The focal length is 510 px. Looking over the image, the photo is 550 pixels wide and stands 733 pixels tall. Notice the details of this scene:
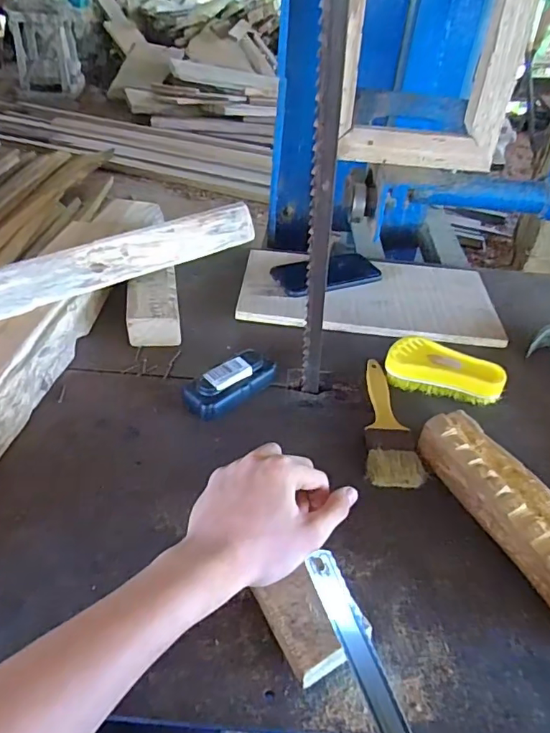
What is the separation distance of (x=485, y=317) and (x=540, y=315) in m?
0.075

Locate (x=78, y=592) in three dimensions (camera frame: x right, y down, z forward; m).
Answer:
(-0.147, 0.169, 0.383)

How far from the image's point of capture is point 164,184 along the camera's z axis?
263.1 cm

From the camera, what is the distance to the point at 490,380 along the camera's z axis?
1.737ft

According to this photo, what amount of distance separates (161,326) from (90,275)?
100 millimetres

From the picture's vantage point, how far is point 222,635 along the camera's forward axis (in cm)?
36.5

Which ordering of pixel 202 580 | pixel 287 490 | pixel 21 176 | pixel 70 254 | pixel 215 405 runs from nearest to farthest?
pixel 202 580 → pixel 287 490 → pixel 215 405 → pixel 70 254 → pixel 21 176

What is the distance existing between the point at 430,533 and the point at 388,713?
0.168 metres

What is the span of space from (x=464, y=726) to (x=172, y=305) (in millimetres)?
477

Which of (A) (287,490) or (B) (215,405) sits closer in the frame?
(A) (287,490)

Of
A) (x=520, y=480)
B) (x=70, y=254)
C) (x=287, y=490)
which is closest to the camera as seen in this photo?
(x=287, y=490)

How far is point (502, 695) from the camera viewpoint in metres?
0.346

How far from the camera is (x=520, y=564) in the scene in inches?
16.16

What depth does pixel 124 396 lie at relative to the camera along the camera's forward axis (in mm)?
538

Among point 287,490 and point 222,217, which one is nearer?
point 287,490

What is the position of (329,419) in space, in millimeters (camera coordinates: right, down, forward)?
(56, 55, 531)

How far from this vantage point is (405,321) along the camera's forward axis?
2.187 ft

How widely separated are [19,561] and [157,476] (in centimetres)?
12.5

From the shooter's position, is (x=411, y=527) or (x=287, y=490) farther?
(x=411, y=527)

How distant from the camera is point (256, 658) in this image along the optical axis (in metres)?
0.355

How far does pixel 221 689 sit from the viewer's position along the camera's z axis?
0.340 m

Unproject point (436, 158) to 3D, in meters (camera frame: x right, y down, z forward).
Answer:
(0.131, -0.169, 0.416)

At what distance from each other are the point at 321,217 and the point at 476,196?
13.2cm
